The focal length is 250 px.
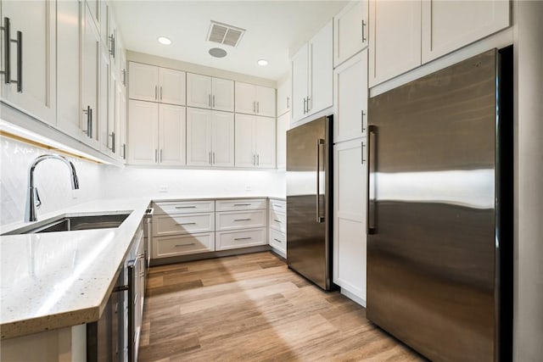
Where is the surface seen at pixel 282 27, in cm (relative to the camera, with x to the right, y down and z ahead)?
(12, -171, 274)

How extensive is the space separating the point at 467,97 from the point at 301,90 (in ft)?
6.16

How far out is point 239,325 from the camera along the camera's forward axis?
1905 mm

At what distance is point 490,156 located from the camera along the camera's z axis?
45.6 inches

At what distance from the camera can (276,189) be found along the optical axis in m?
4.53

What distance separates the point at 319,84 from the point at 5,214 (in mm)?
2571

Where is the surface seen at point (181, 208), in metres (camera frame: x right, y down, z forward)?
(-1.20, 0.38, 3.30)

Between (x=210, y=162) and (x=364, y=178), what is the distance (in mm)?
2447

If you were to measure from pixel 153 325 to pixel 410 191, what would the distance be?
2.11 metres

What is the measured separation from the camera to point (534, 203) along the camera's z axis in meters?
1.09

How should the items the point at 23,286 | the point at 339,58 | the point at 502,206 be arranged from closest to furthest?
the point at 23,286
the point at 502,206
the point at 339,58

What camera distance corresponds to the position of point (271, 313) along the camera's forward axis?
208 cm

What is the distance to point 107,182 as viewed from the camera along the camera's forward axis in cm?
340

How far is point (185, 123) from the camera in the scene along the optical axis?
3.62m

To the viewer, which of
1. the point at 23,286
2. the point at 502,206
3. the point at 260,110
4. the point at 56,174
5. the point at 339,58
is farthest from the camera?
the point at 260,110

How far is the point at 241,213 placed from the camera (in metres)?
3.64

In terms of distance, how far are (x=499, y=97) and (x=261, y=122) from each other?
3.29 meters

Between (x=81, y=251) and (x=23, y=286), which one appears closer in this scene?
(x=23, y=286)

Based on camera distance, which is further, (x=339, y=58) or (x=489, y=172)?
(x=339, y=58)

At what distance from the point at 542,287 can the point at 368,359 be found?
0.98m

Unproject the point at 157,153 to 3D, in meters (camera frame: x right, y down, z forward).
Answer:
(-1.60, -0.39, 3.46)

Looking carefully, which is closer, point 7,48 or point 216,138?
point 7,48

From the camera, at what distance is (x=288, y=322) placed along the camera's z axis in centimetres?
194
